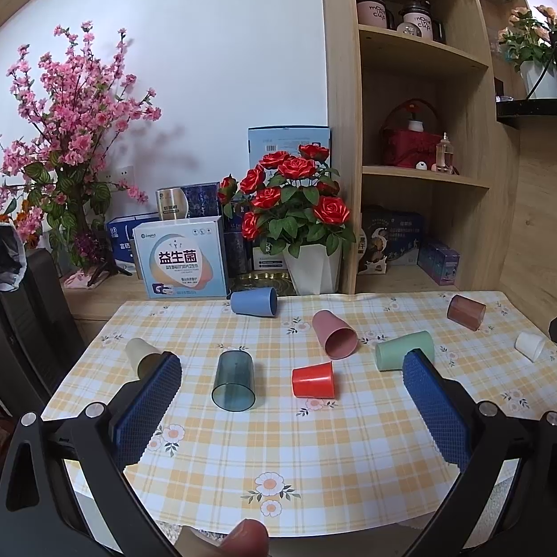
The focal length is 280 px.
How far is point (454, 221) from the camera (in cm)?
81.2
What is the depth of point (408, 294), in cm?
73.8
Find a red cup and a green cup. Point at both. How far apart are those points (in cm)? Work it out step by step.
Red cup: pixel (313, 380), depth ≈ 40.7 cm
Green cup: pixel (390, 354), depth ≈ 45.7 cm
Difference in the image plane ≈ 14.5 cm
Depth difference = 45.7 - 40.7 = 5.0 cm
Distance = √(difference in the image plane² + depth difference²) = √(14.5² + 5.0²) = 15.3 cm
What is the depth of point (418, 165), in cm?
75.1
